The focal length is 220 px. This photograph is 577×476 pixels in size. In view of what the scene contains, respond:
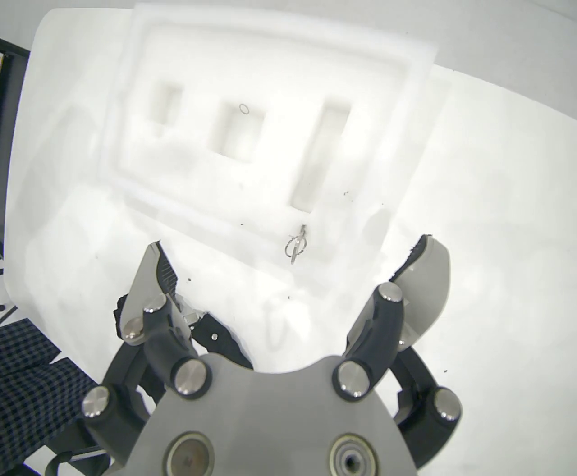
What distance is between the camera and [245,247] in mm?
257

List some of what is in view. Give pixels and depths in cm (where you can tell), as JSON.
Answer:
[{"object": "ring", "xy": [296, 246]}, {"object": "white foam tray", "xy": [270, 41], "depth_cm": 19.2}, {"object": "checked cloth", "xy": [27, 360]}]

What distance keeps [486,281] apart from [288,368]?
0.766 ft

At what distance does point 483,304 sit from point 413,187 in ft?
0.441

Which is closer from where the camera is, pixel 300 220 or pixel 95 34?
pixel 300 220

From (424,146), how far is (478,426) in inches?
12.10

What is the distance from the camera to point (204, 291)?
277mm

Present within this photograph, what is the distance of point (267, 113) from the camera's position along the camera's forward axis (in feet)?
0.670

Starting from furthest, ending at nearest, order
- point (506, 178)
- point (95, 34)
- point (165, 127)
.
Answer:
point (95, 34) → point (165, 127) → point (506, 178)

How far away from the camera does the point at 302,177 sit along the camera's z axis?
0.203m

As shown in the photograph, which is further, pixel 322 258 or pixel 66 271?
pixel 66 271

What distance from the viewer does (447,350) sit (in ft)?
0.679

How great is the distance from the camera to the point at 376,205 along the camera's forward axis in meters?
0.215

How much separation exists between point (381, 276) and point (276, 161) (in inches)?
6.26

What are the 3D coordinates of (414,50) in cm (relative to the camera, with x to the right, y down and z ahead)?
(10.6, -14.0, 16.2)

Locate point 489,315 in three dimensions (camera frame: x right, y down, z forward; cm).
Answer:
(20.2, 8.9, 19.4)

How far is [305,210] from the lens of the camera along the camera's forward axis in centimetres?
20.1

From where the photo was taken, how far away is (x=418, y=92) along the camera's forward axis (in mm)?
167
